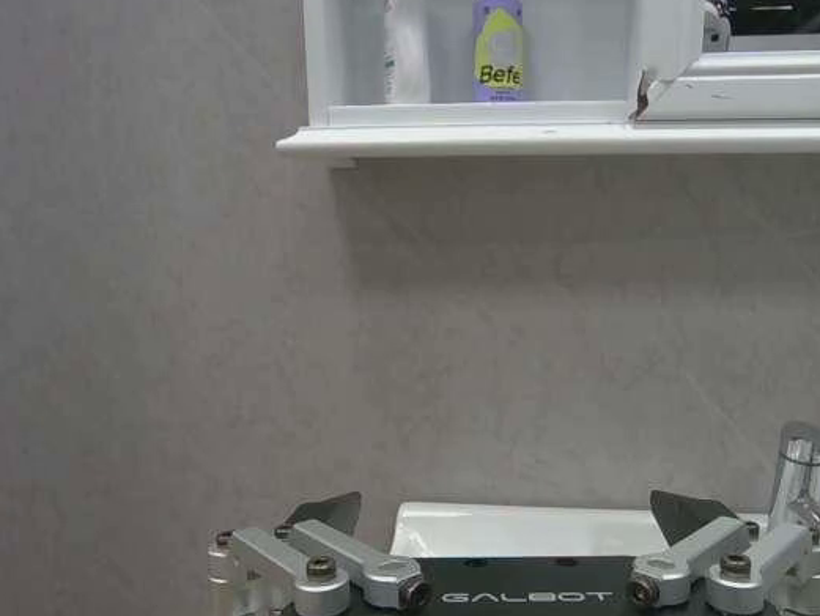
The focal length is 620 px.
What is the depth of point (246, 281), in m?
0.67
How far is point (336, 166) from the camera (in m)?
0.63
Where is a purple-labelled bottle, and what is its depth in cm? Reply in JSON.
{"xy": [501, 41], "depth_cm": 51.9}
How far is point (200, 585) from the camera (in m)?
0.77
